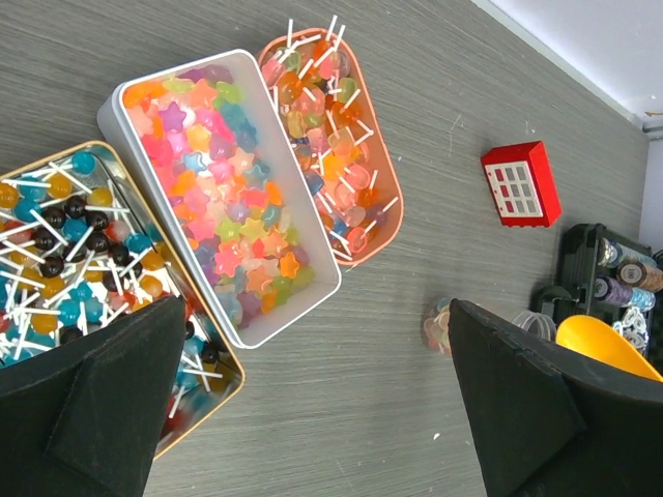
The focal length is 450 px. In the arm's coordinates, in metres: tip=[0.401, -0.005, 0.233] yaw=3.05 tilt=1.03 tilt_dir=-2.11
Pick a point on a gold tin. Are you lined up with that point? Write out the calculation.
Gold tin: pixel (19, 260)
Where the gripper would land, going straight down: (152, 278)
Offset right in the picture: about -0.079 m
Offset up in the picture: about 0.013 m
Picture right, in the arm's axes = (cos(yaw), sin(yaw)) = (cos(3.05), sin(3.05)) = (-0.996, 0.091)
Picture up, in the arm's axes = (-sin(yaw), cos(yaw)) = (-0.091, -0.996)
Move = offset right * picture right + offset up * picture up = -0.079 * (-0.996, 0.091) + 0.013 * (-0.091, -0.996) = (0.078, -0.020) m
Goal = tip + move = (0.401, -0.005) + (0.078, -0.020) = (0.479, -0.025) m
Length of the move = sqrt(0.078^2 + (-0.020)^2) = 0.081 m
Lined up (within 0.02 m)? 0.081 >= 0.02, so no
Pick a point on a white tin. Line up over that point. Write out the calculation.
White tin: pixel (215, 197)
Where the gripper would land, going straight down: (152, 278)
Offset right in the picture: about 0.047 m
Offset up in the picture: about 0.061 m
Picture right, in the arm's axes = (cos(yaw), sin(yaw)) = (cos(3.05), sin(3.05)) = (-0.996, 0.091)
Picture up, in the arm's axes = (-sin(yaw), cos(yaw)) = (-0.091, -0.996)
Move = offset right * picture right + offset up * picture up = 0.047 * (-0.996, 0.091) + 0.061 * (-0.091, -0.996) = (-0.052, -0.056) m
Goal = tip + move = (0.401, -0.005) + (-0.052, -0.056) = (0.349, -0.061) m
Length of the move = sqrt((-0.052)^2 + (-0.056)^2) = 0.076 m
Lined up already (within 0.02 m)? 0.076 >= 0.02, so no
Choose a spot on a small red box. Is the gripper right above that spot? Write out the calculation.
Small red box: pixel (521, 184)
Where the gripper would land, going straight down: (152, 278)
Offset right in the picture: about 0.406 m
Offset up in the picture: about 0.099 m
Picture right, in the arm's axes = (cos(yaw), sin(yaw)) = (cos(3.05), sin(3.05)) = (-0.996, 0.091)
Picture up, in the arm's axes = (-sin(yaw), cos(yaw)) = (-0.091, -0.996)
Move = offset right * picture right + offset up * picture up = 0.406 * (-0.996, 0.091) + 0.099 * (-0.091, -0.996) = (-0.413, -0.062) m
Goal = tip + move = (0.401, -0.005) + (-0.413, -0.062) = (-0.012, -0.067) m
Length of the move = sqrt((-0.413)^2 + (-0.062)^2) = 0.418 m
Lined up (within 0.02 m)? 0.418 >= 0.02, so no
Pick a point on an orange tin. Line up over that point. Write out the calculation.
Orange tin: pixel (330, 135)
Where the gripper would land, going straight down: (152, 278)
Offset right in the picture: about 0.149 m
Offset up in the picture: about 0.122 m
Picture right, in the arm's axes = (cos(yaw), sin(yaw)) = (cos(3.05), sin(3.05)) = (-0.996, 0.091)
Picture up, in the arm's axes = (-sin(yaw), cos(yaw)) = (-0.091, -0.996)
Move = offset right * picture right + offset up * picture up = 0.149 * (-0.996, 0.091) + 0.122 * (-0.091, -0.996) = (-0.160, -0.108) m
Goal = tip + move = (0.401, -0.005) + (-0.160, -0.108) = (0.241, -0.113) m
Length of the move = sqrt((-0.160)^2 + (-0.108)^2) = 0.193 m
Lined up already (within 0.02 m)? 0.193 >= 0.02, so no
